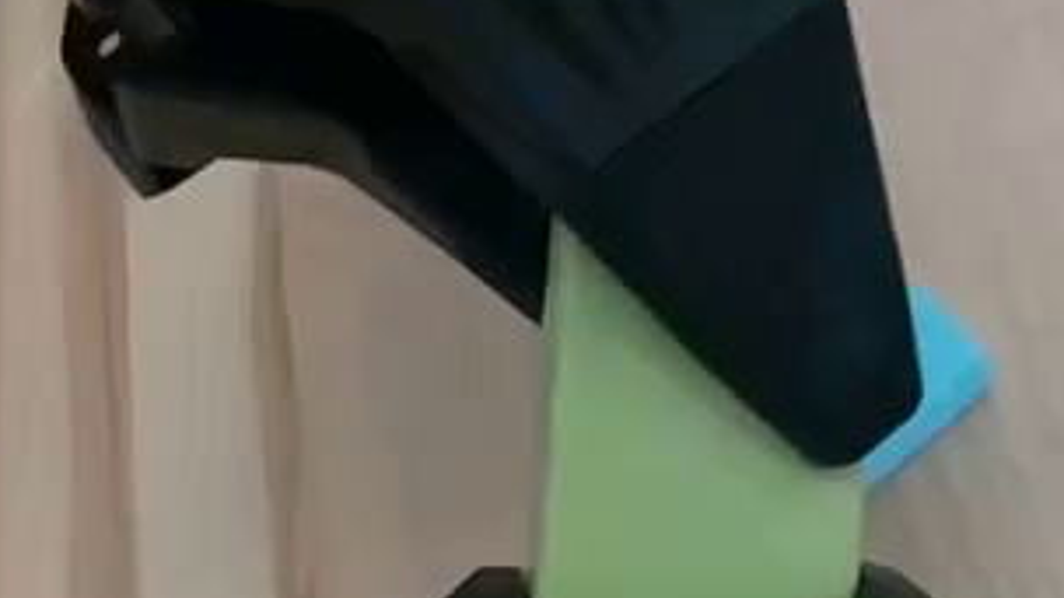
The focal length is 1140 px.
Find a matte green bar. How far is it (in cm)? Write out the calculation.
Position in the image: (701, 529)
Edge pixels: (548, 490), (863, 506)
Size in pixels = sqrt((863 - 548)^2 + (506 - 490)^2) = 315 px
True size ≈ 2.8 cm
Depth = focal length * true size / size in pixels = 1140 * 2.8 / 315 = 10.1 cm
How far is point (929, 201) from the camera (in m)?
0.192
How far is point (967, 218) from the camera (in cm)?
18.8
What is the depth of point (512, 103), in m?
0.084
